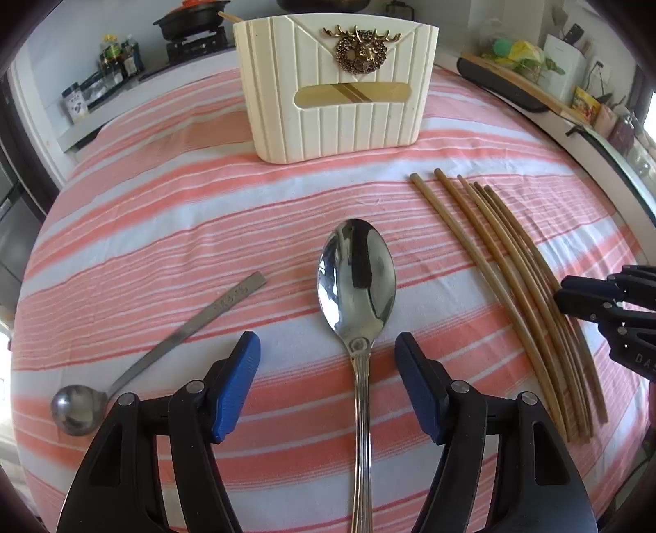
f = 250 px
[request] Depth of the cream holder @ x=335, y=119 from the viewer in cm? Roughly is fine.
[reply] I'd estimate 17 cm.
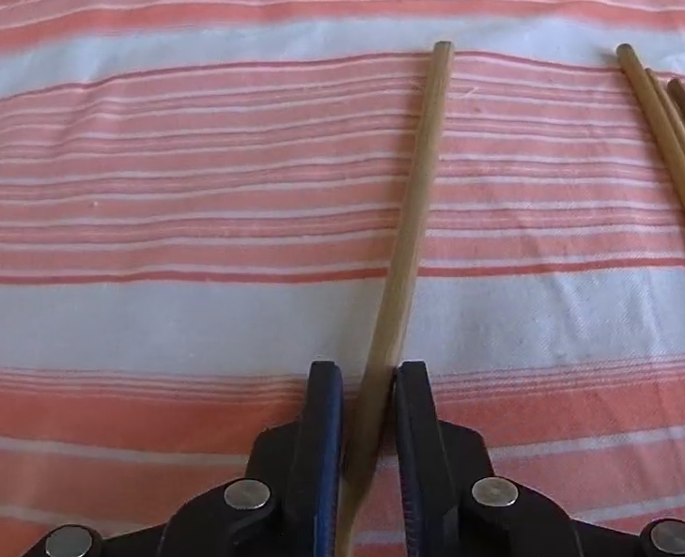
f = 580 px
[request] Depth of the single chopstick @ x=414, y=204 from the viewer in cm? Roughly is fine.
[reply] I'd estimate 15 cm.
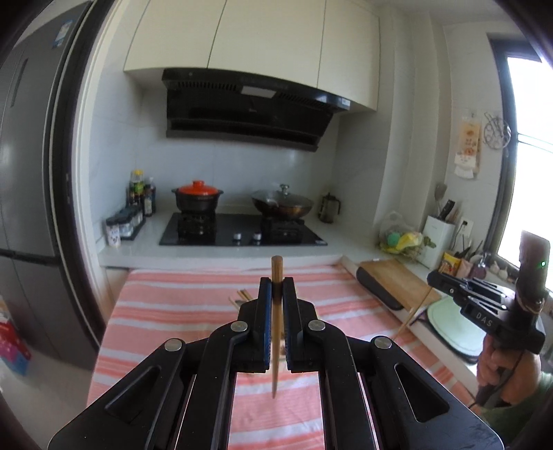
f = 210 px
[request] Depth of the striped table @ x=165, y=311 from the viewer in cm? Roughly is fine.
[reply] I'd estimate 52 cm.
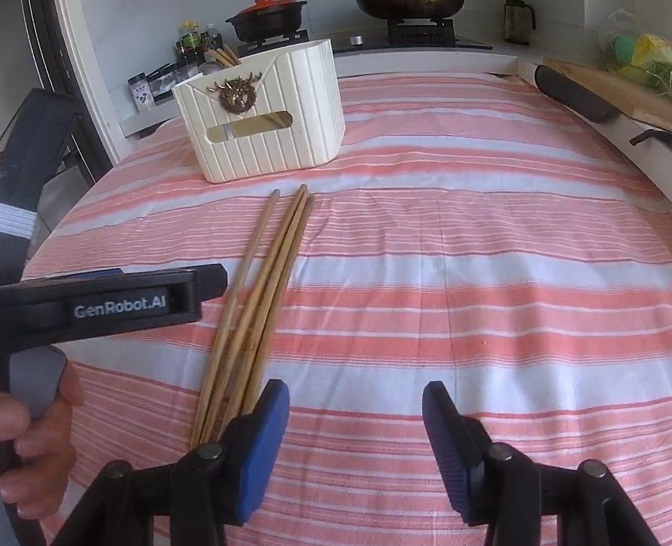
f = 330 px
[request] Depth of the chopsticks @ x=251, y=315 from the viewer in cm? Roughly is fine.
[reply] I'd estimate 20 cm.
